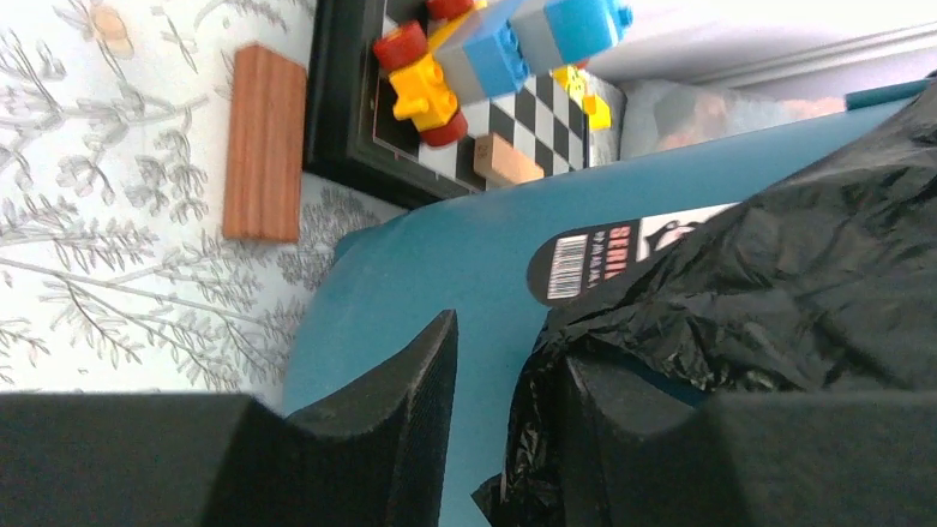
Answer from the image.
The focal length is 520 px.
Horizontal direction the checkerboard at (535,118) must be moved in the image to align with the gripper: left.
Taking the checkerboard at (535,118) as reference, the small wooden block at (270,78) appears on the left side in the photo.
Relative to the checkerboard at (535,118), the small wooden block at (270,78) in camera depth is closer.
